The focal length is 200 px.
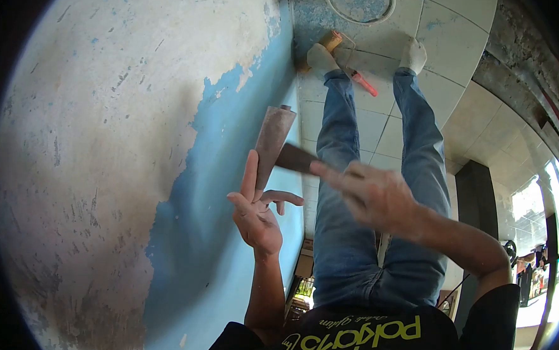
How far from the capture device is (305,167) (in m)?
0.256

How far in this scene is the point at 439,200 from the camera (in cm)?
33.2

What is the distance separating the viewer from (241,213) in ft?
0.712

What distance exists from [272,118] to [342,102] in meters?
0.476

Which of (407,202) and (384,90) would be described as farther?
(384,90)

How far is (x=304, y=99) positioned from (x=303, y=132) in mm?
248

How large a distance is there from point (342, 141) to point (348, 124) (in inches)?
3.16

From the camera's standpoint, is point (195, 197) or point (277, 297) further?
point (195, 197)

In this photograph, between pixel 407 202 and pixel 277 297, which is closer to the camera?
pixel 407 202

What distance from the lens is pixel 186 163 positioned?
1.067 ft

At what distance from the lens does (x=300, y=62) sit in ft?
2.367

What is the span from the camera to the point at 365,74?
683 millimetres

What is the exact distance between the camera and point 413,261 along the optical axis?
311mm

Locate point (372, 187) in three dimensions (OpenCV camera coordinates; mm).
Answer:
(105, 14, 203)

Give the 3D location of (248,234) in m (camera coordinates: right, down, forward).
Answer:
(-0.040, 0.074, 0.235)

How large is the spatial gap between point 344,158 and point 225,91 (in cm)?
33.7

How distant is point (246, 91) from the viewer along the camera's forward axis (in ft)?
1.487

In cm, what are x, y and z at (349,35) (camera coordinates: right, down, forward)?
(25.3, -53.4, 56.2)

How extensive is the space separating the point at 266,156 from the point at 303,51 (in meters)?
0.676

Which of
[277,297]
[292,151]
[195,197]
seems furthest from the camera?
[195,197]

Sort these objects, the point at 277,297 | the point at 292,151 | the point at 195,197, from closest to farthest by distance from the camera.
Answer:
the point at 292,151 < the point at 277,297 < the point at 195,197

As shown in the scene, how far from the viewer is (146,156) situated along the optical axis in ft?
0.760

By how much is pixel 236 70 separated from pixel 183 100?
0.167 metres
